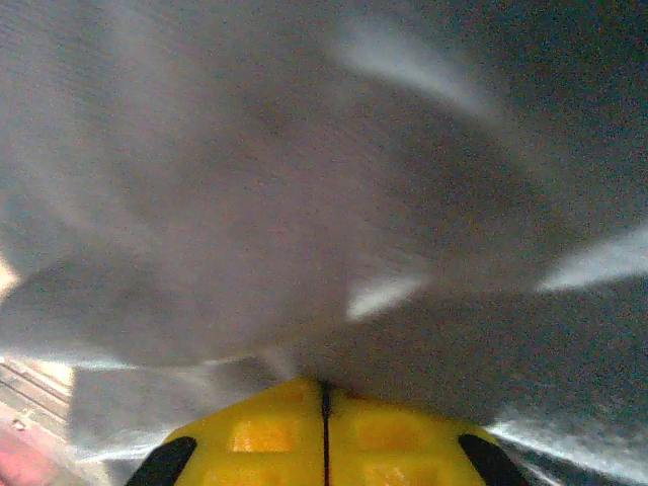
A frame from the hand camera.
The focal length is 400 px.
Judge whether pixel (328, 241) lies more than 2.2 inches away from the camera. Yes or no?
Yes.

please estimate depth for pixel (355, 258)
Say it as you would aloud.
Three inches.

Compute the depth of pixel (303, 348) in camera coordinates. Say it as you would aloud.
Four inches.

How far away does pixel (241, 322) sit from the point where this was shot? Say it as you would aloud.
Four inches.

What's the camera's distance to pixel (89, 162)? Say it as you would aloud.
Four inches.

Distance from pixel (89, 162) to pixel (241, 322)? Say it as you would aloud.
Two inches.

